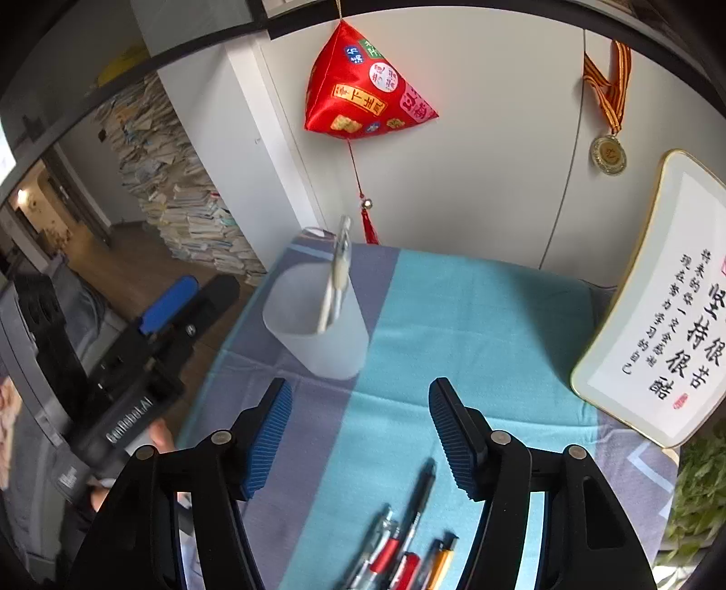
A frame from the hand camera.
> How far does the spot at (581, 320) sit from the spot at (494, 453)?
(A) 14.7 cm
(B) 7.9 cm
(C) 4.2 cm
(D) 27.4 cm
(D)
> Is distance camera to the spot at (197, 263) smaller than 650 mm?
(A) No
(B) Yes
(A)
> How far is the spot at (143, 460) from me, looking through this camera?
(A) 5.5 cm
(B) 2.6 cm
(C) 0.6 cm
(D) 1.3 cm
(A)
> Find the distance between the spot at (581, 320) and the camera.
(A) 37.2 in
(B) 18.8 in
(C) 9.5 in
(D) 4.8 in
(C)
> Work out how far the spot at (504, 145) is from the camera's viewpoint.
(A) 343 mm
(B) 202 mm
(A)
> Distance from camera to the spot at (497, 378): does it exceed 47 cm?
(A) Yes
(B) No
(B)
